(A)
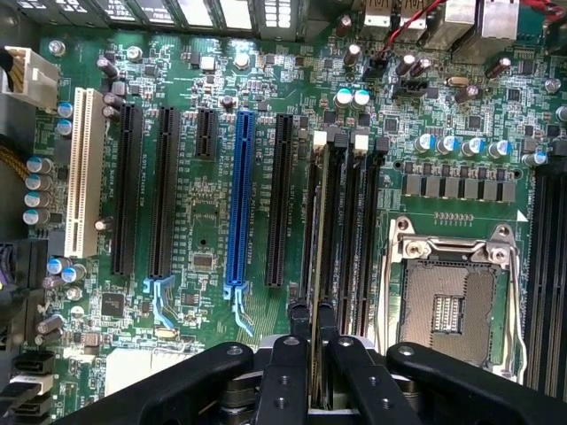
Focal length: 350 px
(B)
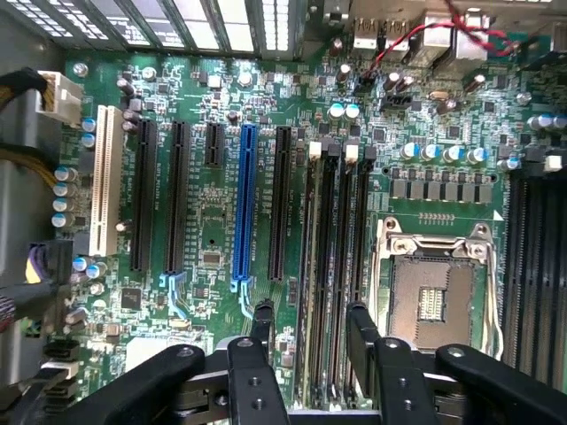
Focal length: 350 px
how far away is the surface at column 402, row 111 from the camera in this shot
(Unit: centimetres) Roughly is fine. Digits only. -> 21
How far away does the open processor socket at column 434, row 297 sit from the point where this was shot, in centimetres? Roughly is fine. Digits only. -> 21
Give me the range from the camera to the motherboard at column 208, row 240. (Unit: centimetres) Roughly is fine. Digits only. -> 21
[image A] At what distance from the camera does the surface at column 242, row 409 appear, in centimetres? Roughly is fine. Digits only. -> 10
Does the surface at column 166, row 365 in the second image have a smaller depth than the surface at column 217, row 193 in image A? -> Yes
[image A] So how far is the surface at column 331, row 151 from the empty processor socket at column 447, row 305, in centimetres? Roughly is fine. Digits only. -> 10
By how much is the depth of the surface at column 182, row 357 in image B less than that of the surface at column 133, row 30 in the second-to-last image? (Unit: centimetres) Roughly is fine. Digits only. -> 9
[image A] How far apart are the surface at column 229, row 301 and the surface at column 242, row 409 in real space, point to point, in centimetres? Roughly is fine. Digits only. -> 9
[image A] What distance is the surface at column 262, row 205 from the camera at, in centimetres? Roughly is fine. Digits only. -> 19
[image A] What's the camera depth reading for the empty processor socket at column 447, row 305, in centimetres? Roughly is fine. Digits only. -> 19
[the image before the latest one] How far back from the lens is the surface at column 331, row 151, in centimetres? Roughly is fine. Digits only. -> 18
